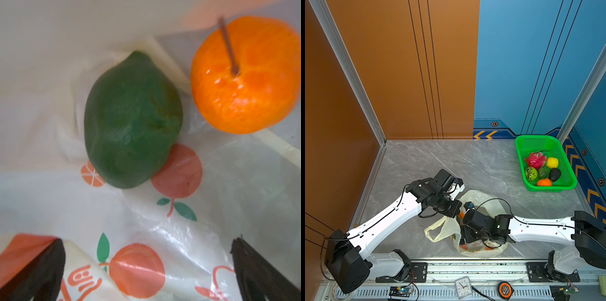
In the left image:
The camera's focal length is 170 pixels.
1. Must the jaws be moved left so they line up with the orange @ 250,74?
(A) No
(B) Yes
A
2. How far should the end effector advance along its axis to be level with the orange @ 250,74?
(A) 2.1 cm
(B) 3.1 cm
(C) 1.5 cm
B
